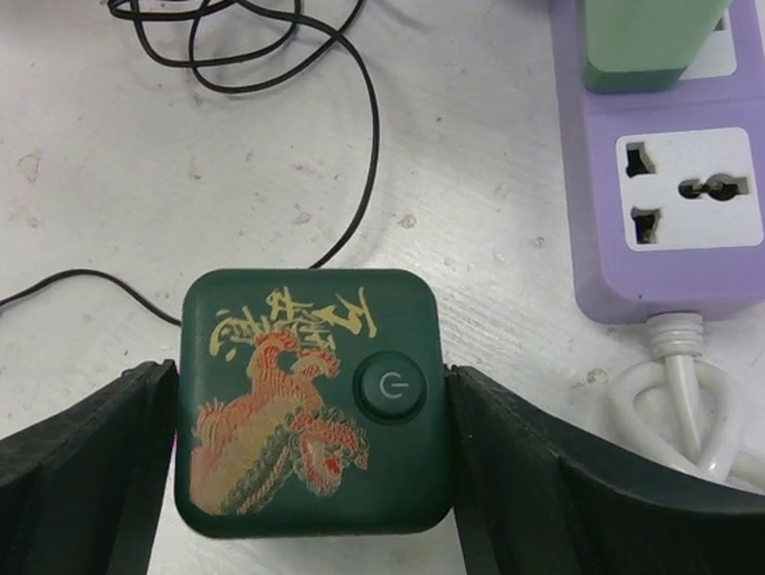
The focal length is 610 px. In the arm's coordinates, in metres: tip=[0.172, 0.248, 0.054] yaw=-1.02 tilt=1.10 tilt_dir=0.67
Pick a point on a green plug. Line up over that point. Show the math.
Green plug: at (656, 4)
Going straight down, the gripper lands at: (304, 373)
Error right in the image ≈ 0.085 m
Error up in the image ≈ 0.079 m
Image right, in the arm's axes = (cos(yaw), sin(yaw)) = (cos(-1.02), sin(-1.02)) = (0.523, -0.852)
Image up, in the arm's axes = (-sin(yaw), cos(yaw)) = (0.852, 0.523)
Move = error right × image right + error up × image up = 0.085 × (0.523, -0.852) + 0.079 × (0.852, 0.523) = (0.112, -0.031) m
Target = tip + move = (0.172, 0.248) + (0.112, -0.031) = (0.284, 0.217) m
Distance to move = √(0.112² + (-0.031)²) = 0.116 m
Lined up before moving (within 0.02 m)? 0.116 ≥ 0.02, so no
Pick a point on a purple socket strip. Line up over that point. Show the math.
Purple socket strip: at (636, 285)
Going straight down, the gripper lands at: (304, 373)
Error right in the image ≈ 0.085 m
Error up in the image ≈ 0.024 m
Image right, in the arm's axes = (cos(yaw), sin(yaw)) = (cos(-1.02), sin(-1.02)) = (0.523, -0.852)
Image up, in the arm's axes = (-sin(yaw), cos(yaw)) = (0.852, 0.523)
Move = error right × image right + error up × image up = 0.085 × (0.523, -0.852) + 0.024 × (0.852, 0.523) = (0.065, -0.060) m
Target = tip + move = (0.172, 0.248) + (0.065, -0.060) = (0.237, 0.188) m
Distance to move = √(0.065² + (-0.060)²) = 0.088 m
Lined up before moving (within 0.02 m)? 0.088 ≥ 0.02, so no
